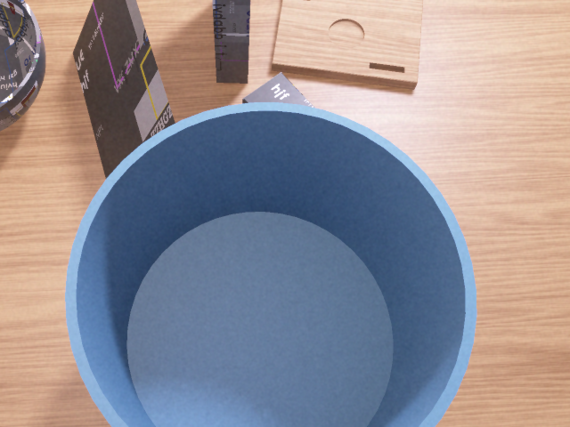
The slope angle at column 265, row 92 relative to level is 0 degrees.
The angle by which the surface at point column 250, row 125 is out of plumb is 0 degrees.
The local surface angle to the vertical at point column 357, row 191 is 0 degrees.
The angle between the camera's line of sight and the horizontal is 68 degrees.
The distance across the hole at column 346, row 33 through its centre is 1.1 in.
